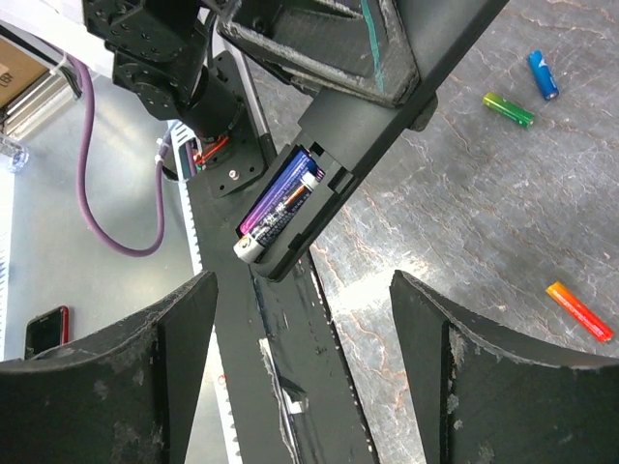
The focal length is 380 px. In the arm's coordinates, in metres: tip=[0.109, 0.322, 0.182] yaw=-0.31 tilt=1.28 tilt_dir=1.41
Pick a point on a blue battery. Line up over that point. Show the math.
Blue battery: pixel (540, 70)
Spot straight below the gripper: (400, 324)
Offset right in the picture ≈ 0.131 m
Offset up in the picture ≈ 0.183 m
Picture right, in the arm's axes = (cos(yaw), sin(yaw)) = (cos(-0.31), sin(-0.31)) = (0.952, -0.305)
Picture up, in the arm's axes = (-sin(yaw), cos(yaw)) = (0.305, 0.952)
Move = offset right × picture right + offset up × picture up = 0.131 × (0.952, -0.305) + 0.183 × (0.305, 0.952) = (0.181, 0.134) m
Goal = tip + move = (0.109, 0.322) + (0.181, 0.134) = (0.290, 0.456) m
Distance to move = √(0.181² + 0.134²) = 0.225 m
Lined up before the move (within 0.02 m)? 0.225 ≥ 0.02, so no
